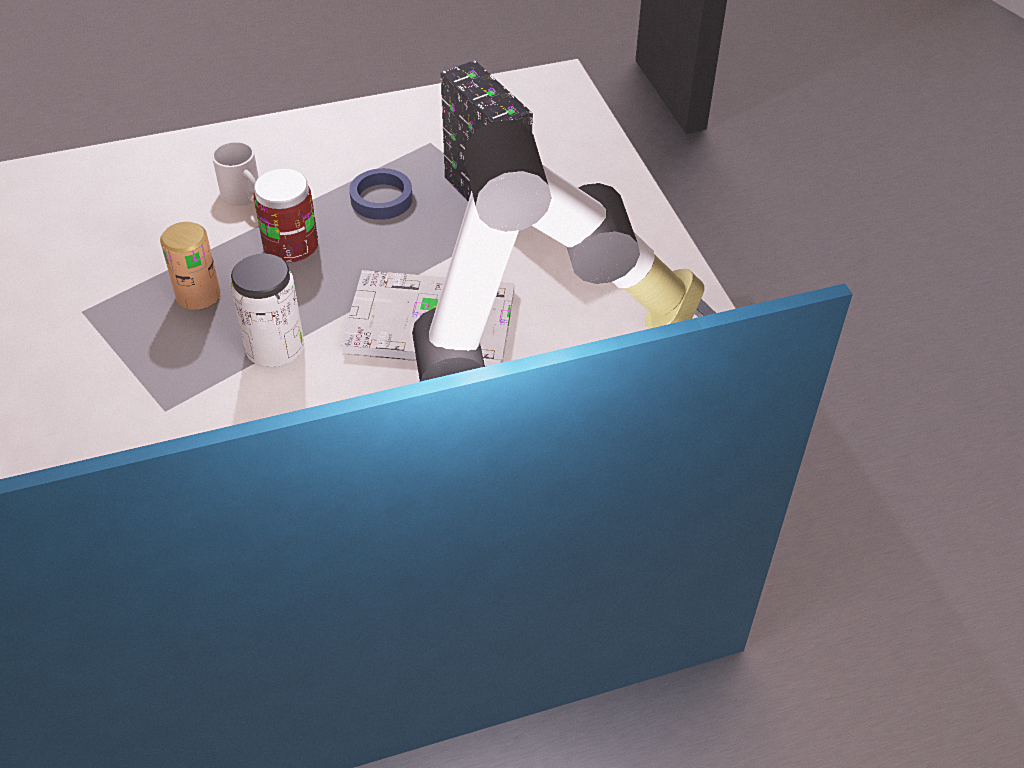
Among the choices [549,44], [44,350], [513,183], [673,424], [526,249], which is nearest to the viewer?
[513,183]

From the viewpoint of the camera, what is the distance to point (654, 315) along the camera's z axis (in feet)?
4.907

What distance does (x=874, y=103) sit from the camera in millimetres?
3233

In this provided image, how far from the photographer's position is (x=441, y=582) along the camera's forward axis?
1.661 meters

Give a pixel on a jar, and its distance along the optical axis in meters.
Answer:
(267, 310), 1.624 meters

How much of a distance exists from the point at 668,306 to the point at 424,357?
0.999ft

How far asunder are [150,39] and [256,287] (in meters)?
2.103

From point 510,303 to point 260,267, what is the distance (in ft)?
1.214

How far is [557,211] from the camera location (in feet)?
4.339

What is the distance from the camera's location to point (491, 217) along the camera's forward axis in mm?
1275

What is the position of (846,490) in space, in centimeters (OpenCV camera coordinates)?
(65.9, 21.0, 237.2)

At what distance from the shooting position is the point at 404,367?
5.629ft

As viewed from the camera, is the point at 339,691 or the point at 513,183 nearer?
the point at 513,183

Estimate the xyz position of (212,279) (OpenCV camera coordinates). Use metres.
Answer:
(-0.439, -0.153, 1.765)

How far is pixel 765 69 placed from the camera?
10.940 feet

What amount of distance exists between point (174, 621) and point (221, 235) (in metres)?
0.652

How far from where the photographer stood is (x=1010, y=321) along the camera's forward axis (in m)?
2.688
